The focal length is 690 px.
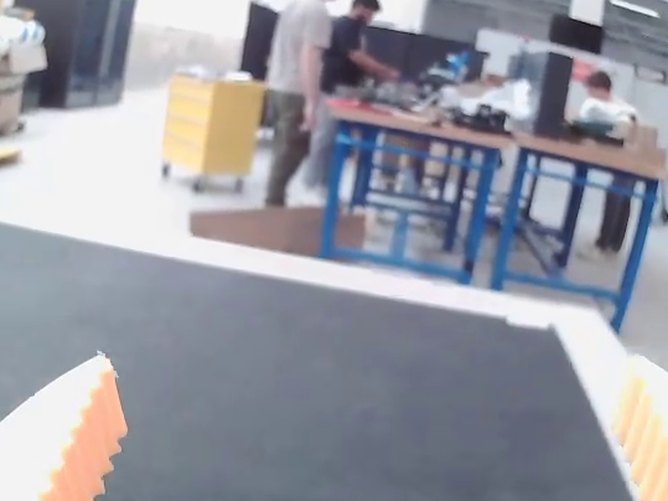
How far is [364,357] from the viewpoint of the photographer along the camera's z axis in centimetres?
78.7

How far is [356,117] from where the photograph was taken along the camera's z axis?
9.347 ft

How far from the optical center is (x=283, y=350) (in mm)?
770

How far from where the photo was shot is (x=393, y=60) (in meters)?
5.47

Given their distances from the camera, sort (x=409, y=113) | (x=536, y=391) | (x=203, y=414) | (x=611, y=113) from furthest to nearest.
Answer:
1. (x=611, y=113)
2. (x=409, y=113)
3. (x=536, y=391)
4. (x=203, y=414)

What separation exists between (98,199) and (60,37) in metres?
3.55

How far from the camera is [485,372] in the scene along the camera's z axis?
793 mm

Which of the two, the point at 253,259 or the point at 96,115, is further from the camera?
the point at 96,115

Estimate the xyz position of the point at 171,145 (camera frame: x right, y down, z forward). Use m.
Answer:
(-1.266, -0.819, 5.135)

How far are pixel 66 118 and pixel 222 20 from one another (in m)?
2.35

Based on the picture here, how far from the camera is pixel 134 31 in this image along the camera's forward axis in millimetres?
7672

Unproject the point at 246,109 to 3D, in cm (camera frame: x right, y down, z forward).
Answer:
(-66.7, -106.2, 502.5)

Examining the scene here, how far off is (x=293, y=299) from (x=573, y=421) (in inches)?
16.69

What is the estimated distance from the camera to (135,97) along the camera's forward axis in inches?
312.40

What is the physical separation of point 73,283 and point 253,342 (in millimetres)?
278

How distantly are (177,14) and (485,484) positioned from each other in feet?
27.02

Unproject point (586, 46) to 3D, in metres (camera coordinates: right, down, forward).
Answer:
(2.900, -2.396, 7.121)

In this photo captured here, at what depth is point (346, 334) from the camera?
2.794 ft

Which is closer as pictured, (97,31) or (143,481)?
(143,481)

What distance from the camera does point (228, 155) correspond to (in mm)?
5059

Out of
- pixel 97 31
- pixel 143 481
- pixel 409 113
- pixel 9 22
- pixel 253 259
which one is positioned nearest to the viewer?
pixel 143 481

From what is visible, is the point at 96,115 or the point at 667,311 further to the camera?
the point at 96,115

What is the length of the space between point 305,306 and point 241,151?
4.34 m
